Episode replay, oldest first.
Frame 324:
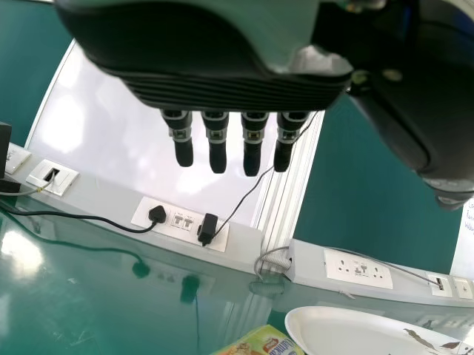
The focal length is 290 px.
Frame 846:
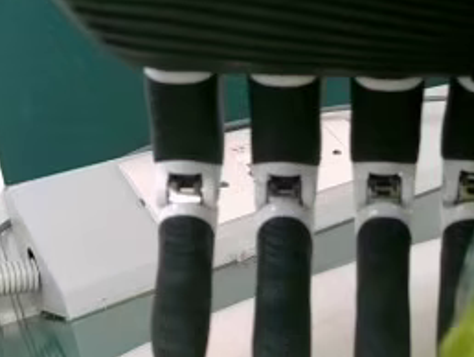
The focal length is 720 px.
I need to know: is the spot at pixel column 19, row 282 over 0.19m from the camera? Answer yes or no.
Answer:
yes
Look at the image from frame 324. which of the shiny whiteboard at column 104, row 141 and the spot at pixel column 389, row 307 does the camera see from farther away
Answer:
The shiny whiteboard at column 104, row 141, it's more distant.
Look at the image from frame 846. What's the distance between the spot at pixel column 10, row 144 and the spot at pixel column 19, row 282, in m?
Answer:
Approximately 0.108m.
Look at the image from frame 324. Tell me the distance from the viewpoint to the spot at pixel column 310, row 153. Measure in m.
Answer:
About 0.733m.
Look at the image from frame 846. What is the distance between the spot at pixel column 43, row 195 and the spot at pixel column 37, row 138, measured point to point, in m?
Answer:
Looks like 0.053m.
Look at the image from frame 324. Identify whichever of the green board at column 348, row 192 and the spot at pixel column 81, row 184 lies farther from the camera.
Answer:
That would be the green board at column 348, row 192.
